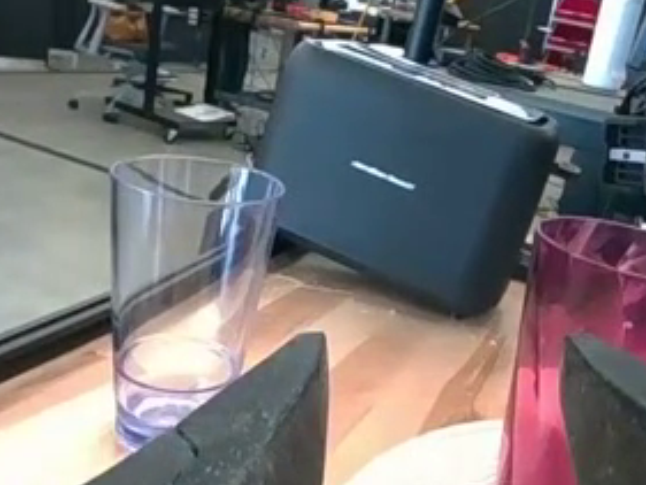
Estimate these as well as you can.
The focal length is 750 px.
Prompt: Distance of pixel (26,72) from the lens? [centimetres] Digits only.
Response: 602.3

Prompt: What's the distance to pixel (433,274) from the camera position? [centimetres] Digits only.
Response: 61.4

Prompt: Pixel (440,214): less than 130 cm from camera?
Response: yes

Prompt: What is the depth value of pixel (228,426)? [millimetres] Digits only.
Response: 76

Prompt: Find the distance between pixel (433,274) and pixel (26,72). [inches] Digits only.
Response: 239.4

